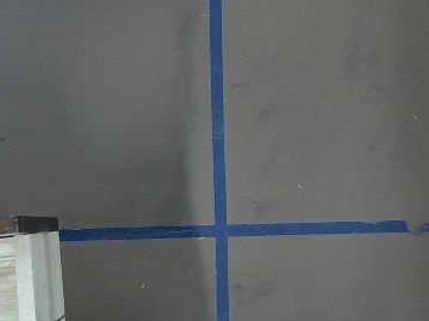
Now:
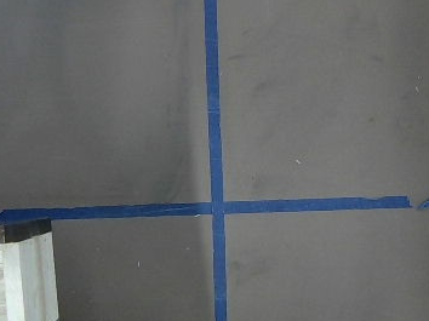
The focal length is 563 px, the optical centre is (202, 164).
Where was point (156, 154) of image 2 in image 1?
[162, 178]
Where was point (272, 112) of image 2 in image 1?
[274, 138]
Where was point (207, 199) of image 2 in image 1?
[211, 222]
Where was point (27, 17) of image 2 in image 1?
[38, 44]
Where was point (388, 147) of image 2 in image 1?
[387, 173]
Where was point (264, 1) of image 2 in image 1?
[268, 31]
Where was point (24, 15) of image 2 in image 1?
[35, 41]
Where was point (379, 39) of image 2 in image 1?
[379, 69]
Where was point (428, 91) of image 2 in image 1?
[425, 119]
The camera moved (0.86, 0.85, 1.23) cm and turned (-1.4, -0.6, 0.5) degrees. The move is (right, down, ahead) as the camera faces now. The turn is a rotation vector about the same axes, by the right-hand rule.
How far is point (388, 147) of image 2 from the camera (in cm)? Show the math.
Match in image 1: (387, 173)
Lens distortion: small
With the camera's turn undone = (387, 173) rotated by (1.4, 0.6, -0.5) degrees = (394, 158)
Disparity in y = 158 - 147 = 11 px
Pixels from centre = 158 - 164 = -6 px
Depth = (focal length * move down - pixels from centre * move ahead) / disparity = (563 * 0.85 - (-6) * 1.23) / 11 = (478.55 - (-7.38)) / 11 = 485.93 / 11 = 44.2 cm
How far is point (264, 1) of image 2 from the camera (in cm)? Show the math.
Match in image 1: (268, 31)
Lens distortion: small
With the camera's turn undone = (268, 31) rotated by (1.4, 0.6, -0.5) degrees = (273, 16)
Disparity in y = 16 - 1 = 15 px
Pixels from centre = 16 - 164 = -148 px
Depth = (focal length * move down - pixels from centre * move ahead) / disparity = (563 * 0.85 - (-148) * 1.23) / 15 = (478.55 - (-182.04)) / 15 = 660.59 / 15 = 44.0 cm
